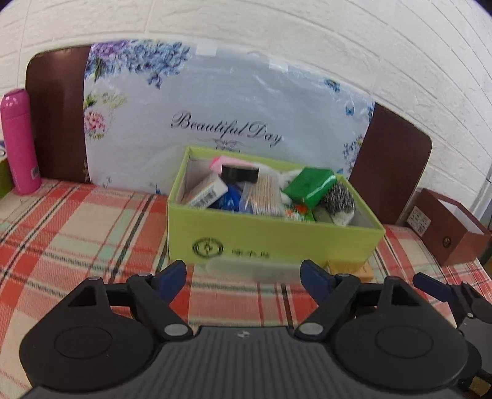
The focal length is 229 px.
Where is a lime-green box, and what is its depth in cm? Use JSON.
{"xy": [271, 240], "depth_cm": 25.3}
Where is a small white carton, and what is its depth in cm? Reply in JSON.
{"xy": [207, 192], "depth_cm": 26.3}
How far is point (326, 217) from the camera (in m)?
0.296
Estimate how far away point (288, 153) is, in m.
0.366
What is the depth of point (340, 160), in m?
0.380
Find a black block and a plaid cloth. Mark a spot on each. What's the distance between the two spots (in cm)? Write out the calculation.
Black block: pixel (240, 174), depth ≈ 27.7 cm
Plaid cloth: pixel (77, 233), depth ≈ 25.5 cm
Gap across the image ≈ 23.9 cm
Depth gap = 27.7 − 25.5 = 2.2 cm
Straight-line distance = √(gap across the image² + depth gap²) = √(23.9² + 2.2²) = 24.0 cm
